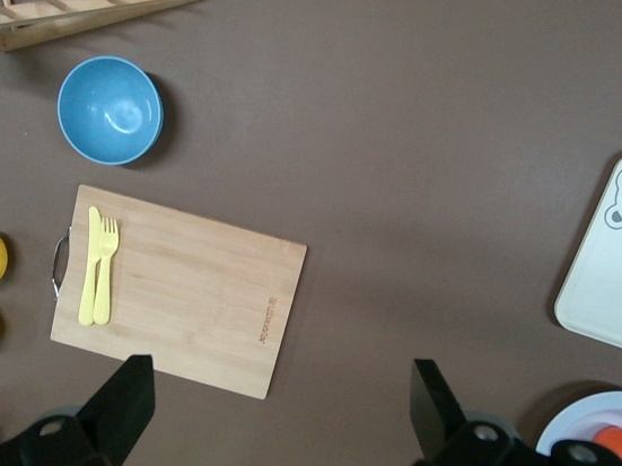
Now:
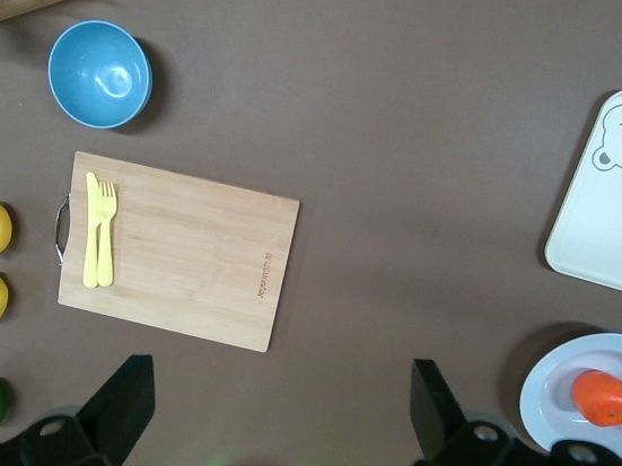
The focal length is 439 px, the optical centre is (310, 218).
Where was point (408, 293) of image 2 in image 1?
[413, 344]
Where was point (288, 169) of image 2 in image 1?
[296, 213]
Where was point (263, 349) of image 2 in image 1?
[262, 396]
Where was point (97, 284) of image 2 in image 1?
[93, 322]
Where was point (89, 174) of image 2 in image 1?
[92, 208]
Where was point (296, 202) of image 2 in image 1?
[303, 247]
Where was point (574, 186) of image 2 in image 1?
[585, 243]
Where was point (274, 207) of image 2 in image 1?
[281, 251]
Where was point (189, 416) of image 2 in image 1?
[180, 463]
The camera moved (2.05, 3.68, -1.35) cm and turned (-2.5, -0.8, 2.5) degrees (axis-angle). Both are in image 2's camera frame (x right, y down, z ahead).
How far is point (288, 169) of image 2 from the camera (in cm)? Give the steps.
Match in image 1: (296, 213)
Lens distortion: small
With the camera's turn undone = (296, 213) rotated by (2.5, 0.8, -2.5) degrees = (301, 194)
Parallax in y = 194 − 169 = 25 px
Pixels from centre = 194 − 218 = -24 px
Depth = (focal length × move down − pixels from centre × move ahead) / parallax = (439 × 3.68 − (-24) × (-1.35)) / 25 = (1615.52 − 32.4) / 25 = 1583.12 / 25 = 63.3 cm
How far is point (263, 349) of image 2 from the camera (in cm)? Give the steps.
Match in image 1: (262, 396)
Lens distortion: small
With the camera's turn undone = (262, 396) rotated by (2.5, 0.8, -2.5) degrees = (276, 376)
Parallax in y = 376 − 349 = 27 px
Pixels from centre = 376 − 218 = 158 px
Depth = (focal length × move down − pixels from centre × move ahead) / parallax = (439 × 3.68 − 158 × (-1.35)) / 27 = (1615.52 − (-213.3)) / 27 = 1828.82 / 27 = 67.7 cm
